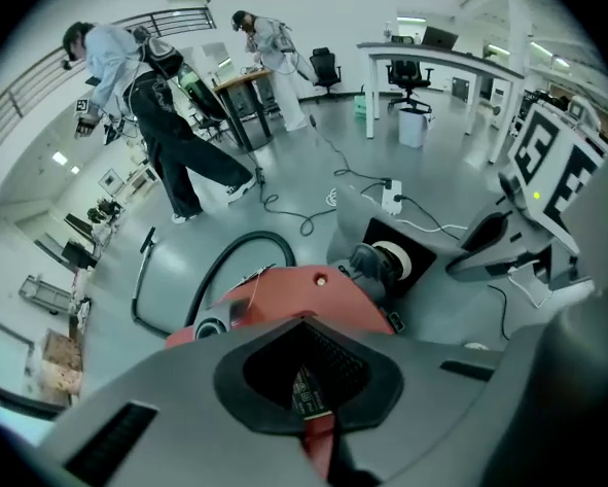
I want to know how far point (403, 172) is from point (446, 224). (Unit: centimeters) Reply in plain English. The distance from point (403, 172) to point (446, 224) is 43.2 centimetres.
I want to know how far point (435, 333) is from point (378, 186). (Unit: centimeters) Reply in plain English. The distance from point (435, 333) to point (378, 186) is 71.8 centimetres.
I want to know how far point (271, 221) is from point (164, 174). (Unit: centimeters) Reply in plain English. The distance from point (271, 221) to point (164, 174) is 80.4 centimetres.
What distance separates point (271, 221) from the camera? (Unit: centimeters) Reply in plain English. The range from the camera to point (271, 221) is 80.4 centimetres.
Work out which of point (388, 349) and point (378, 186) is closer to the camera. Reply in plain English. The nearer to the camera, of point (388, 349) and point (378, 186), is point (388, 349).
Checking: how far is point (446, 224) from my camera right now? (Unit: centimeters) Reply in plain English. The camera depth at point (446, 224) is 55.5 centimetres.
